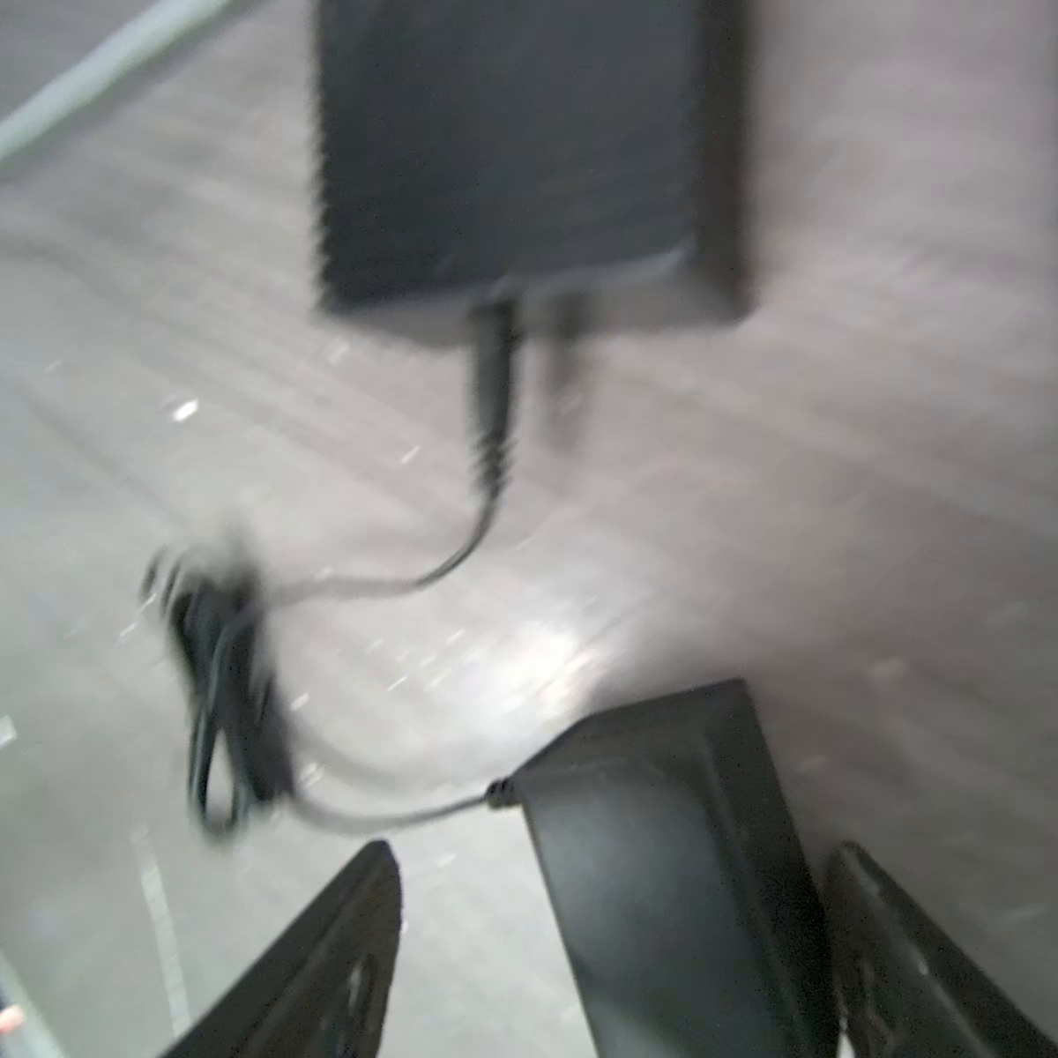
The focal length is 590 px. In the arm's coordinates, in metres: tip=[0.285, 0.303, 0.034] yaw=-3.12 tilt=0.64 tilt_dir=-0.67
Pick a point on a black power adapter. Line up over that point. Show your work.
Black power adapter: at (671, 898)
Where the gripper would land: (606, 872)
Error right in the image ≈ 0.014 m
Error up in the image ≈ 0.004 m
Image right, in the arm's axes = (cos(yaw), sin(yaw)) = (cos(-3.12), sin(-3.12)) = (-1.000, -0.022)
Image up, in the arm's axes = (-sin(yaw), cos(yaw)) = (0.022, -1.000)
Move = error right * image right + error up * image up = 0.014 * (-1.000, -0.022) + 0.004 * (0.022, -1.000) = (-0.014, -0.004) m
Goal = tip + move = (0.285, 0.303) + (-0.014, -0.004) = (0.271, 0.299) m
Distance to move = sqrt((-0.014)^2 + (-0.004)^2) = 0.015 m
Lined up to begin with (within 0.02 m)? 0.015 < 0.02, so yes
